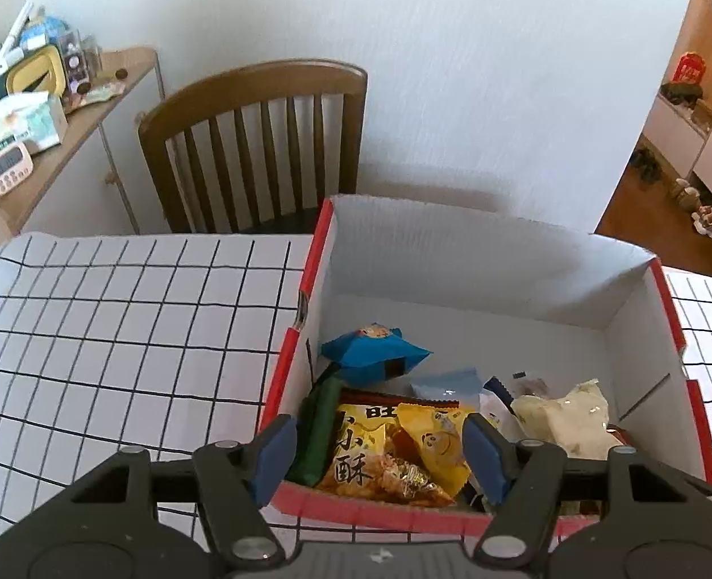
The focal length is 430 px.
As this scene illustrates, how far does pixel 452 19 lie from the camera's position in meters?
0.783

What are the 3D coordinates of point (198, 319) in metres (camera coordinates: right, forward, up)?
(-0.144, 0.369, -0.025)

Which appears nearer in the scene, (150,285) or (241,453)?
(241,453)

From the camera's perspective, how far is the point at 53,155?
20.88 inches

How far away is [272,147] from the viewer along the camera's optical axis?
0.845 meters

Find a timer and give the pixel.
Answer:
(8, 169)

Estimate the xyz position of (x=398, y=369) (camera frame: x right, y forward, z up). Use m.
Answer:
(0.029, 0.292, -0.055)

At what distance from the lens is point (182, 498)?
8.3cm

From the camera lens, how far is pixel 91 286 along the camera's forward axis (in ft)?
1.280

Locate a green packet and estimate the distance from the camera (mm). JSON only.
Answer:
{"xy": [319, 431], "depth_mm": 247}

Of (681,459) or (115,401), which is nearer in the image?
(681,459)

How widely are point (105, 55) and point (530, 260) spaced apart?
1012 mm

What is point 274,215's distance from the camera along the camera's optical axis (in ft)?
3.139

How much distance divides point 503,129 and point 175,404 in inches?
39.47

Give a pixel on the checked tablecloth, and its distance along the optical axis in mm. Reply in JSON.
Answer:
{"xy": [88, 329], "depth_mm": 355}

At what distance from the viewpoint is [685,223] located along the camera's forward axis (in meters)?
1.807

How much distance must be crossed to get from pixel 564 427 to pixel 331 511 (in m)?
0.148

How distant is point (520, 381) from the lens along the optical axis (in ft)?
1.104

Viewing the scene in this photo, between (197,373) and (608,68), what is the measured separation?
110.4cm

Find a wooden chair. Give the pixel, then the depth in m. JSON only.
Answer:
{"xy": [271, 152], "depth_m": 0.850}

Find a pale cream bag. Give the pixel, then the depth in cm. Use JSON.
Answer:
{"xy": [566, 417], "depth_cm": 23.4}

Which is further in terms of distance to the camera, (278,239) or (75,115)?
(75,115)

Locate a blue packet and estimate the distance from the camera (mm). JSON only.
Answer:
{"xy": [373, 352], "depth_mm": 285}
